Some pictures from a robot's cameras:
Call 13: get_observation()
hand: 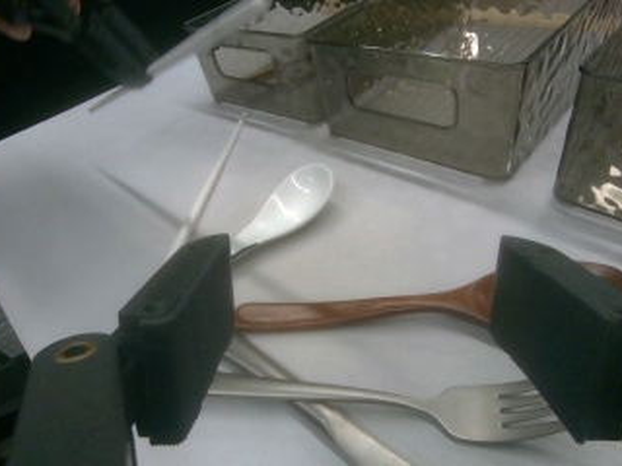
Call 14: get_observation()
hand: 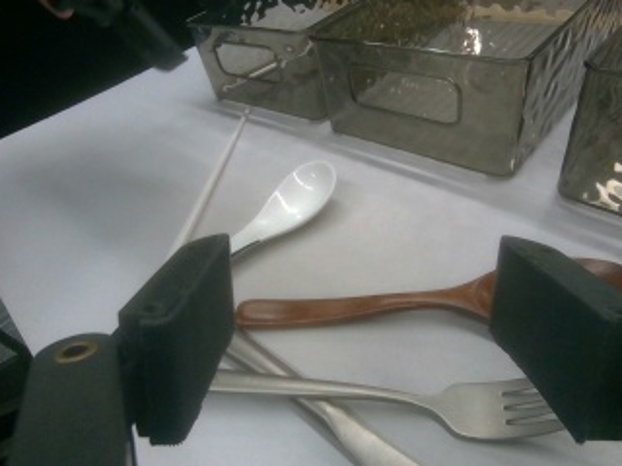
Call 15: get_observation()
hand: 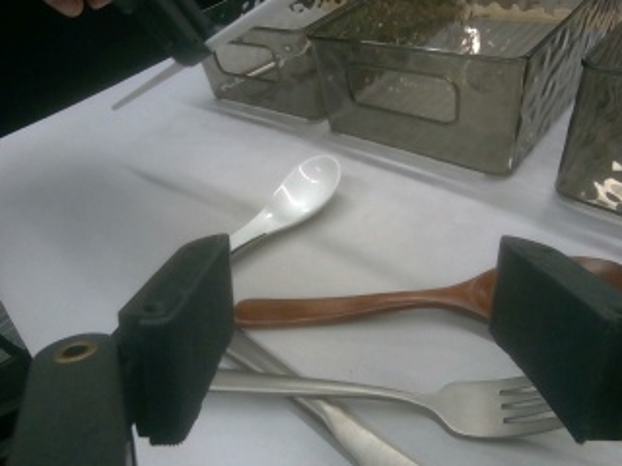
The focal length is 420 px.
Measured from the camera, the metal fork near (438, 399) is 17 cm away.
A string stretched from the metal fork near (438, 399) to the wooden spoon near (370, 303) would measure 5 cm.
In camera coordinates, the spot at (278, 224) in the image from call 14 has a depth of 27 cm.
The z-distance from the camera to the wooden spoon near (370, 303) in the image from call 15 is 20 cm.
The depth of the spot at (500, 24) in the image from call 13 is 44 cm.
